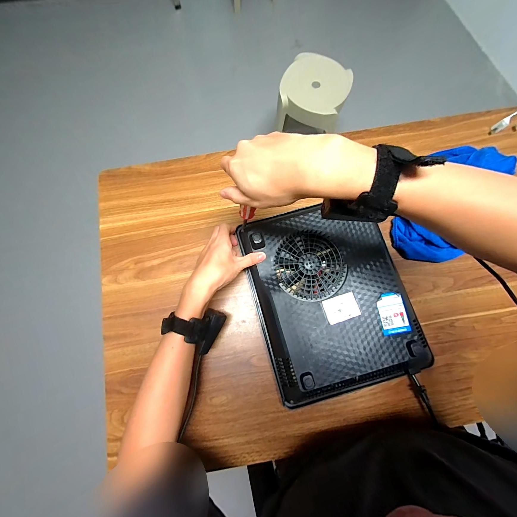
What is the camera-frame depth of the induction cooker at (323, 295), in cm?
42.1
